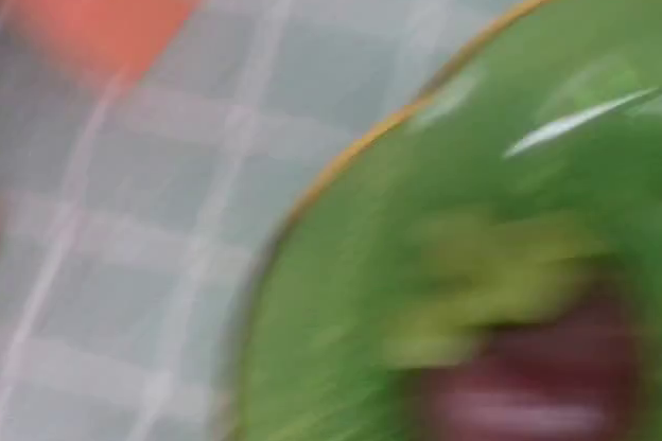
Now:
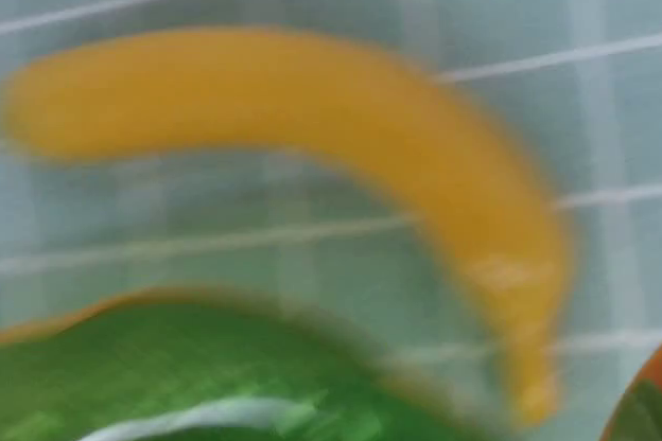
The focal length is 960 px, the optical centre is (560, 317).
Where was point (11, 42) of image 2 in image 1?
out of view
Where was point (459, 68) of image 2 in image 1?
out of view
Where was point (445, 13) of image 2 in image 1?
out of view
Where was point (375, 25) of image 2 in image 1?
out of view
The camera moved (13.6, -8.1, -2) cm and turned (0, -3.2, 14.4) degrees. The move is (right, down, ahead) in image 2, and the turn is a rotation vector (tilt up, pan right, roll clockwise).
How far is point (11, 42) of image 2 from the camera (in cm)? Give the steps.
Same point in image 1: out of view, so can't triangulate
Depth by eye ≈ 32.6 cm
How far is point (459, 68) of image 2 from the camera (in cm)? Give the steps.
Same point in image 1: out of view, so can't triangulate
Depth by eye ≈ 28.0 cm
